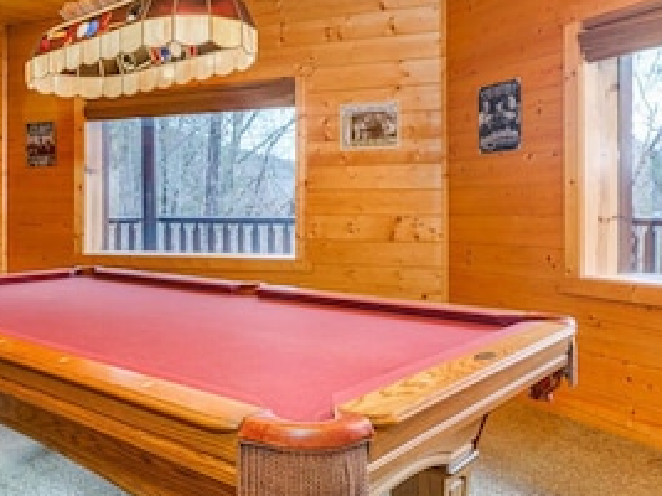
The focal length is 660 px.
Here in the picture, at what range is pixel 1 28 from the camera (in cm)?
474

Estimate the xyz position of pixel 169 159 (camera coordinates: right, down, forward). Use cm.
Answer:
(-140, -76, 538)

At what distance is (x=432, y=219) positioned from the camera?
4.01m

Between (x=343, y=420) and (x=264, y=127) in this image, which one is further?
(x=264, y=127)

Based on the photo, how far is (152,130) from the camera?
5142mm

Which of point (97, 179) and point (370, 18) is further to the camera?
point (97, 179)

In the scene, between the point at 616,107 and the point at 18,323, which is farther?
the point at 616,107

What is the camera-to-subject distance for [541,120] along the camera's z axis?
3462 millimetres

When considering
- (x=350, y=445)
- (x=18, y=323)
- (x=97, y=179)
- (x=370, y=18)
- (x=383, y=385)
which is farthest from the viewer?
(x=97, y=179)

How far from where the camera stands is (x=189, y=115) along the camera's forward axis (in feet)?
15.6

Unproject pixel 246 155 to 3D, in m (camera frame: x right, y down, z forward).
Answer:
(-0.74, -0.79, 5.40)

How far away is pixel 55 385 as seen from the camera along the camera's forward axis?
1302 mm

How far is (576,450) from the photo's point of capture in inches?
121

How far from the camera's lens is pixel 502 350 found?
161 cm

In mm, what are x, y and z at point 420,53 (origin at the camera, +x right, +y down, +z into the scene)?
(492, -1169, 3982)

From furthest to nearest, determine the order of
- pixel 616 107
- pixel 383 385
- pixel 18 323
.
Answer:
pixel 616 107 → pixel 18 323 → pixel 383 385

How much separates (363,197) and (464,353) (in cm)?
263

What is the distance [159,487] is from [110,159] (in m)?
4.06

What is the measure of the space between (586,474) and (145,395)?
220cm

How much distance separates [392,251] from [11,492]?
2497mm

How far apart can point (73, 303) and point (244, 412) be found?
1456mm

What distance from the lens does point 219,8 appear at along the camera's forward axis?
1.80 metres

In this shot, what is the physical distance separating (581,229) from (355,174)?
53.0 inches
